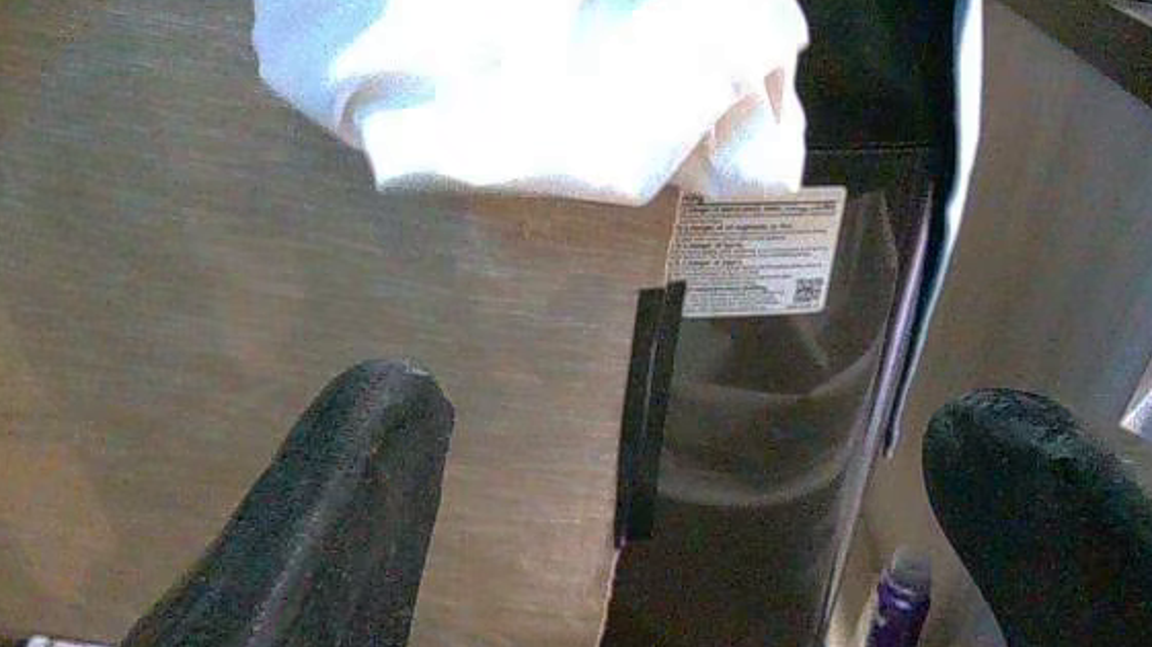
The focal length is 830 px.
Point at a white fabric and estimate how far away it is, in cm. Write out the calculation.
Position in the image: (553, 37)
Edges: (255, 41), (805, 41)
Size in the image = 805 - 255 = 550 px
Physical size ≈ 15.1 cm
Depth = focal length · physical size / size in the image = 830 · 15.1 / 550 = 22.8 cm
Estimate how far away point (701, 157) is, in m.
0.238
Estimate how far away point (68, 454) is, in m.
0.350
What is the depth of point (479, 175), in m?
0.210
